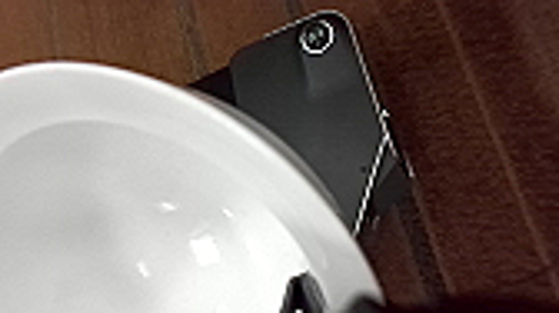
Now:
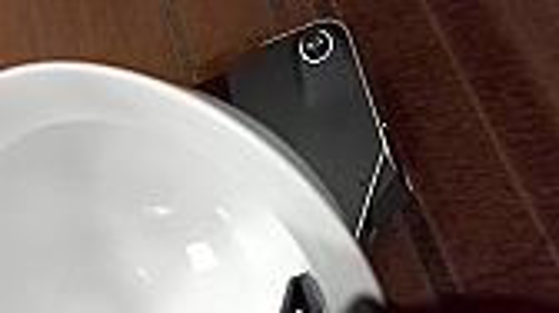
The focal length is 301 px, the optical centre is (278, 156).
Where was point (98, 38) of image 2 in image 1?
[116, 47]
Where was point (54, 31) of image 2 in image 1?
[73, 35]
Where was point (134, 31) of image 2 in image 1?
[153, 44]
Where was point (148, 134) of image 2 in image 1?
moved
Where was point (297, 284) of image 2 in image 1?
on the gripper
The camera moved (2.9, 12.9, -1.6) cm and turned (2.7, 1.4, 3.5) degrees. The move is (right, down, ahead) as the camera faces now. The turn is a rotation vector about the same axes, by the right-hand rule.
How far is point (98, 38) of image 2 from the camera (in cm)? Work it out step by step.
In image 1: (116, 47)
Lens distortion: small
Corrected for the turn = (116, 47) rotated by (-2.7, -1.4, -3.5) degrees = (103, 72)
Parallax in y = 72 − 38 = 34 px
Pixels from centre = 72 − 156 = -84 px
Depth = (focal length × move down − pixels from centre × move ahead) / parallax = (301 × 12.9 − (-84) × (-1.6)) / 34 = (3882.9 − 134.4) / 34 = 3748.5 / 34 = 110.2 cm
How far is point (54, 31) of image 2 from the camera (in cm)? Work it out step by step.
In image 1: (73, 35)
Lens distortion: small
Corrected for the turn = (73, 35) rotated by (-2.7, -1.4, -3.5) degrees = (59, 62)
Parallax in y = 62 − 31 = 31 px
Pixels from centre = 62 − 156 = -94 px
Depth = (focal length × move down − pixels from centre × move ahead) / parallax = (301 × 12.9 − (-94) × (-1.6)) / 31 = (3882.9 − 150.4) / 31 = 3732.5 / 31 = 120.4 cm
